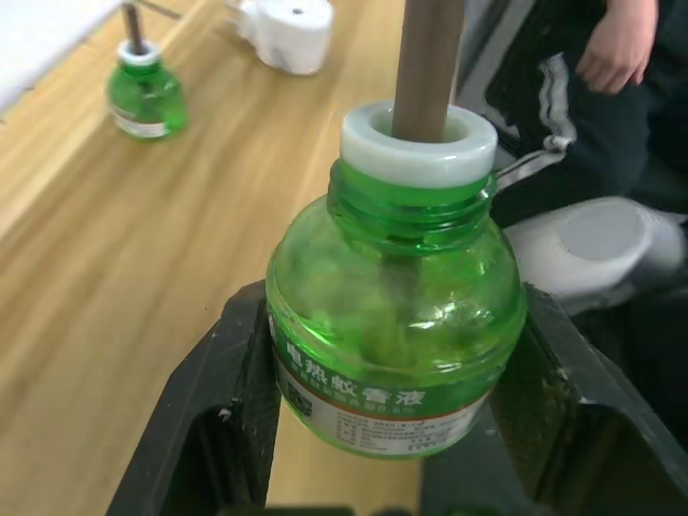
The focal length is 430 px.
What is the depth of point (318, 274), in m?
0.065
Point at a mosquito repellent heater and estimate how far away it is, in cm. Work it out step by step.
Pixel: (292, 22)
Opposite edges: (244, 38), (330, 38)
Apparent span = 330 - 244 = 86 px
Real span ≈ 7.0 cm
Depth = focal length * real span / apparent span = 430 * 7.0 / 86 = 35.0 cm
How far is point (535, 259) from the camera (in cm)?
34.9
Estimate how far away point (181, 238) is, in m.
0.246
